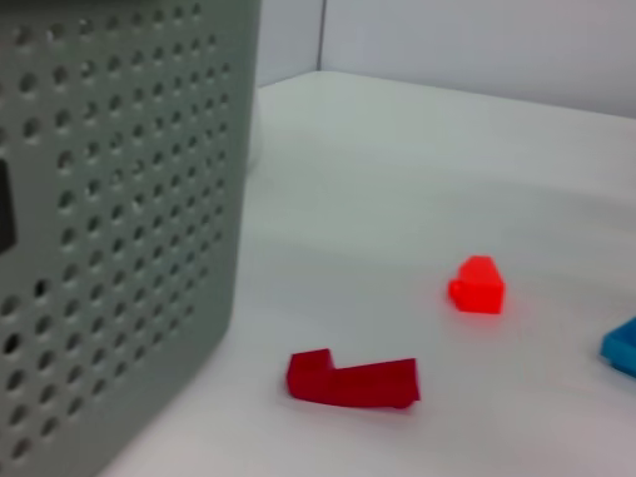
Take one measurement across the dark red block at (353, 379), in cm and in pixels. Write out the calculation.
Physical size ≈ 4.9 cm
Edge pixels: (285, 372), (418, 387)
Size in the image = sqrt((418 - 285)^2 + (387 - 372)^2) = 134 px
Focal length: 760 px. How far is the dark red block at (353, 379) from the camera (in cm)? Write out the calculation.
Depth = focal length * physical size / size in the image = 760 * 4.9 / 134 = 27.8 cm
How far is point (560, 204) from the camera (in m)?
0.499
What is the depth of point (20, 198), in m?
0.175
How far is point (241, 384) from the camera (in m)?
0.293
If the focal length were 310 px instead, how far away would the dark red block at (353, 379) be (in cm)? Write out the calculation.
Depth = focal length * physical size / size in the image = 310 * 4.9 / 134 = 11.3 cm
